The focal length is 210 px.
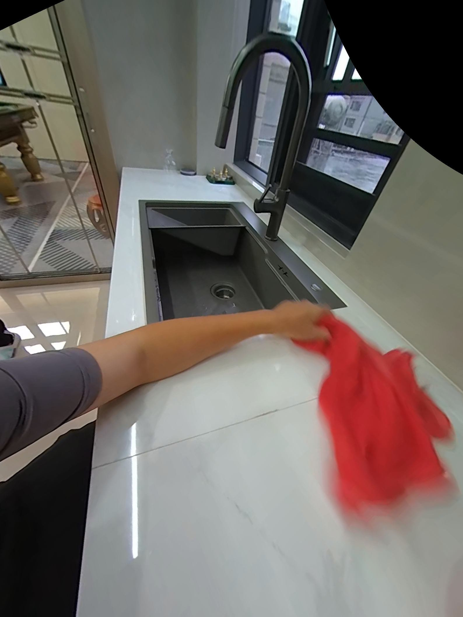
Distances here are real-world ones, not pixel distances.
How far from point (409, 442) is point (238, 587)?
0.830 ft

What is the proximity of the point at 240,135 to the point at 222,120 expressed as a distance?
105.1 centimetres

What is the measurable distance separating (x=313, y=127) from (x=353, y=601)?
1179mm

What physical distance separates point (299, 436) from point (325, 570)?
11.6cm

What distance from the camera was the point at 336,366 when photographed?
13.91 inches

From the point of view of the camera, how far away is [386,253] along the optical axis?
0.53 metres

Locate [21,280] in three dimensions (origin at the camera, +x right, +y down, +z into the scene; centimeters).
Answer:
(-153.7, -20.6, 156.3)

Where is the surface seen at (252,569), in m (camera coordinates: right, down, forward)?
(0.020, 0.258, 0.210)

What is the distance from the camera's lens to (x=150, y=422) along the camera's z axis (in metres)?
0.29

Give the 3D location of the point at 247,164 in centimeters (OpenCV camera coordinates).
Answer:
(11.1, -97.1, 143.9)

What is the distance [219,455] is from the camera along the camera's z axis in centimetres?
27.2

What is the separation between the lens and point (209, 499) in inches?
9.51

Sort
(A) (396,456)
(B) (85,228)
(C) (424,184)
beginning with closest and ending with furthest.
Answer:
(A) (396,456) → (C) (424,184) → (B) (85,228)

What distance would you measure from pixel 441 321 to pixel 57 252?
8.273 feet

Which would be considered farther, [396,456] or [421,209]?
[421,209]

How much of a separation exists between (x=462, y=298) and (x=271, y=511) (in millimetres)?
558

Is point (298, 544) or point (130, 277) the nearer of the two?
point (298, 544)

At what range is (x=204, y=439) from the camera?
285 millimetres

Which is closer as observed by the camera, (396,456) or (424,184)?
(396,456)

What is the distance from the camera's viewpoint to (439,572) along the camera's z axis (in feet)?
0.74

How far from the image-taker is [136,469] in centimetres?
25.3

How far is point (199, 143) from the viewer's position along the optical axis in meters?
1.21

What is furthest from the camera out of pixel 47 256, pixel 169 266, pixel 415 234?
pixel 47 256
